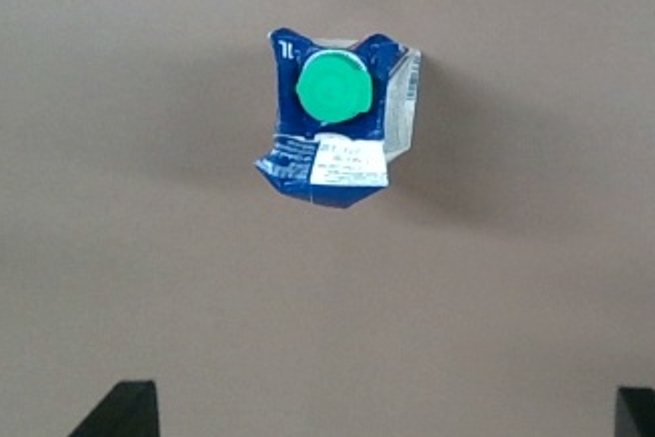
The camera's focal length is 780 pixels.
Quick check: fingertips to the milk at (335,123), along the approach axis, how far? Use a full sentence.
Projected onto the approach axis, the distance from the fingertips to the milk at (335,123) comes to 0.191 m.
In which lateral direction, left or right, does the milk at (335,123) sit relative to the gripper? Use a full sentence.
The side of the gripper that the milk at (335,123) is on is the left.
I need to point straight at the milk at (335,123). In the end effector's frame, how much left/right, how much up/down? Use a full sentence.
To line the gripper up with the milk at (335,123) in its own frame, it should move 0.037 m left and 0.038 m up.
